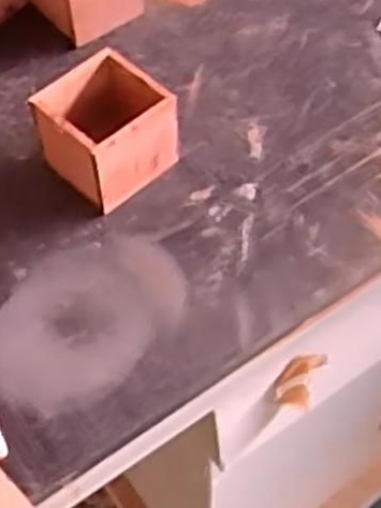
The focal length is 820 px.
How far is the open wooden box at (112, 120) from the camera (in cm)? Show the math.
Edges: (54, 171), (166, 89)
True span ≈ 8.4 cm
Apparent span = sqrt((166 - 54)^2 + (171 - 89)^2) = 139 px
Distance = focal length * true span / apparent span = 820 * 8.4 / 139 = 49.6 cm
